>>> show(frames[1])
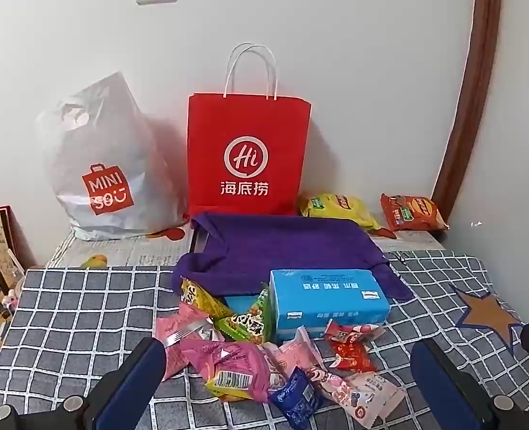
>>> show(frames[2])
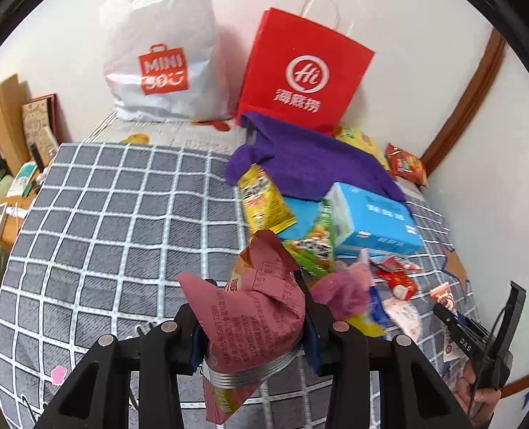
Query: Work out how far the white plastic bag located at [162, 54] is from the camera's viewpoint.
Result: ~0.266 m
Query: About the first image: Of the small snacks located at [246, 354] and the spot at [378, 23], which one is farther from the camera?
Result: the spot at [378, 23]
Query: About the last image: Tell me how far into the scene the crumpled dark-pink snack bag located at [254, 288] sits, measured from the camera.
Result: ~0.091 m
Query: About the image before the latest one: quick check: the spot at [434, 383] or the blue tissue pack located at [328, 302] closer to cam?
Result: the spot at [434, 383]
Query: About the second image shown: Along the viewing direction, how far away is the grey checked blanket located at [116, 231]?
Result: ~0.198 m
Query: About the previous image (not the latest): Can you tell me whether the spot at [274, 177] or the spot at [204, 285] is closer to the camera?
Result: the spot at [204, 285]
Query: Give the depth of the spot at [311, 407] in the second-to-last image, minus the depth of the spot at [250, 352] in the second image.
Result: 0.188 m
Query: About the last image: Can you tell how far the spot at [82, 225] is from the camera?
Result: ~0.185 m
